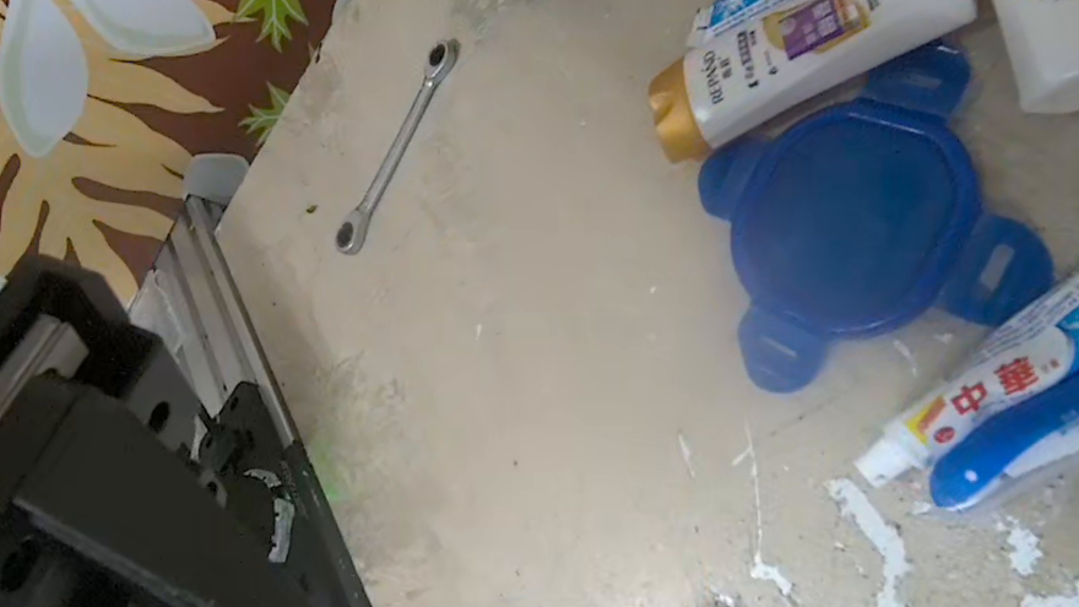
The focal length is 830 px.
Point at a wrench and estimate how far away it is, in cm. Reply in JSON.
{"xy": [446, 48], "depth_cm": 50.2}
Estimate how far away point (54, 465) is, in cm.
12.9
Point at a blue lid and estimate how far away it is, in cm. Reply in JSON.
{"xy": [863, 237], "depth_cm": 30.5}
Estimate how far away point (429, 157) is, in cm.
50.0
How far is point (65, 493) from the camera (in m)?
0.127
